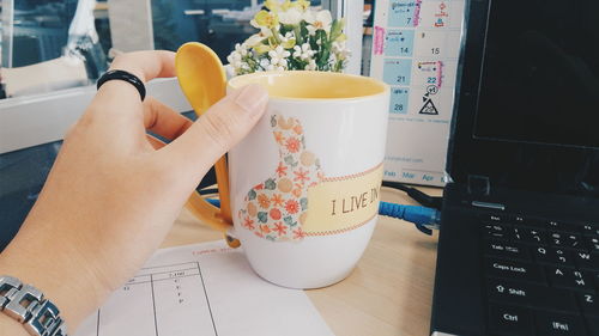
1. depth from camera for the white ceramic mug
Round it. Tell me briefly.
Estimated at 30cm.
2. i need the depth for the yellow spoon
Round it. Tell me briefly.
33cm or so.
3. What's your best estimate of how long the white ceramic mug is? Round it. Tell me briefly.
close to 10cm
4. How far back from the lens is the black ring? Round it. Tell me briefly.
33cm or so.
